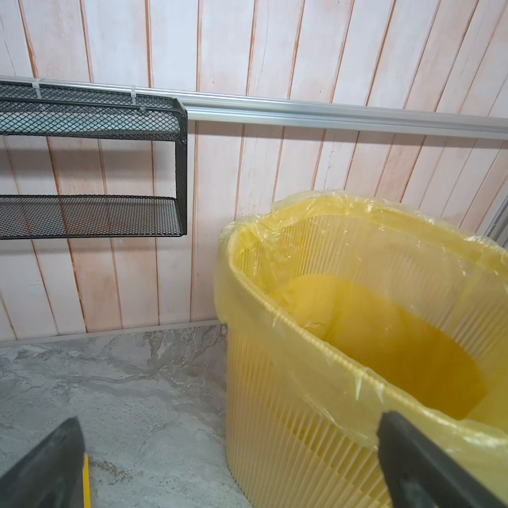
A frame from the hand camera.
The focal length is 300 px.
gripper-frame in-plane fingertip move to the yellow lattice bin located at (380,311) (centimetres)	18.8 right; 14.1 down
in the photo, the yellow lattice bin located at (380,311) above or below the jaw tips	above
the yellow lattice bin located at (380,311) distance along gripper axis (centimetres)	24.8
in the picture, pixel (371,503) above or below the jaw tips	below
